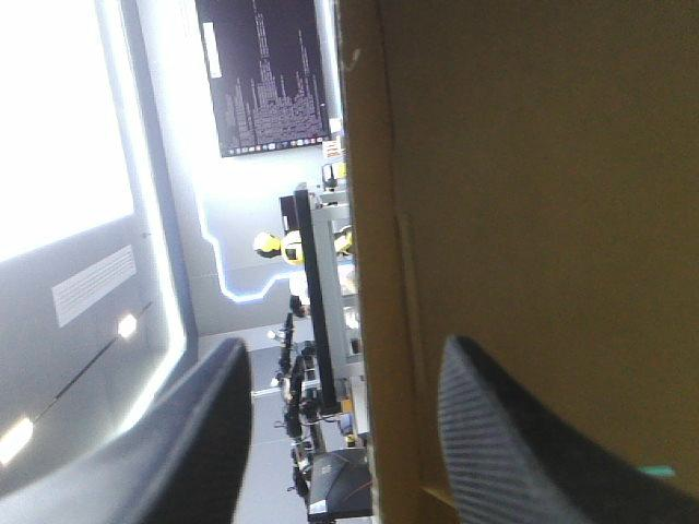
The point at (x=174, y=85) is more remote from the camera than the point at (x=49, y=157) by 1.32 metres.
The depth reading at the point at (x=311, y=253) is 1.59 metres.
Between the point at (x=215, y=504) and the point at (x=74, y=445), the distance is 3.54 metres.
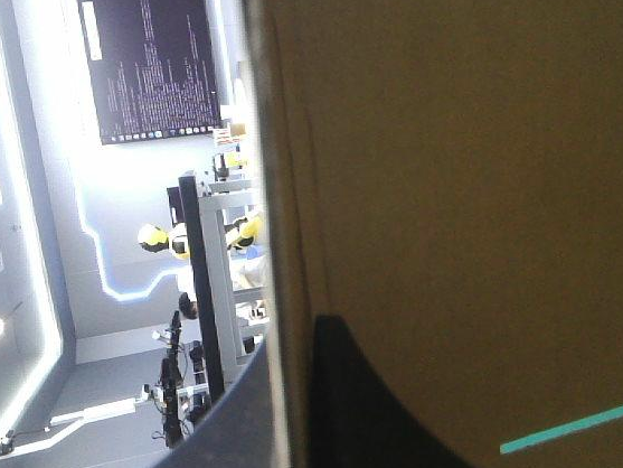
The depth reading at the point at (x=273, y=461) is 0.07 metres.
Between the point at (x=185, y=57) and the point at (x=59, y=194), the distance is 1.49 metres.
